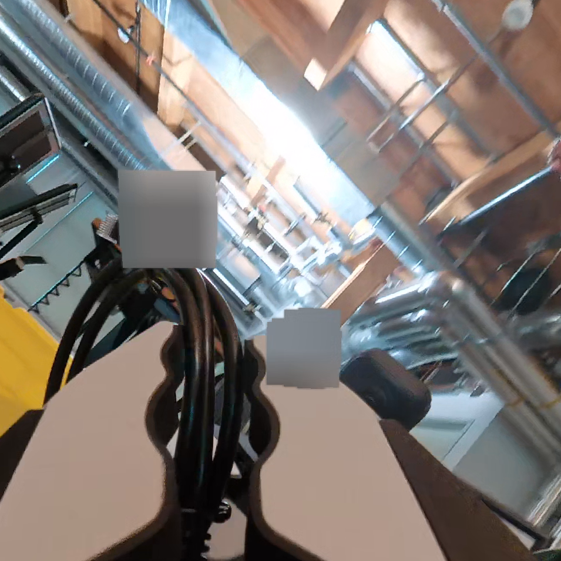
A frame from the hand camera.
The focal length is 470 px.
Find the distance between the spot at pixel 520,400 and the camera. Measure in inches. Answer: Its depth is about 119.1 in.
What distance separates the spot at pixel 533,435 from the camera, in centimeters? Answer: Close to 309.8 cm.
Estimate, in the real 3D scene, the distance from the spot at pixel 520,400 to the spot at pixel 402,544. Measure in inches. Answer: Looks like 132.9 in.
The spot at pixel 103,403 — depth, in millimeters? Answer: Around 90 mm.
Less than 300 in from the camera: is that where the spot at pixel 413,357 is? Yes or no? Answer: Yes.
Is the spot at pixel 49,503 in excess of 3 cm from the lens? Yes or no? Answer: Yes.
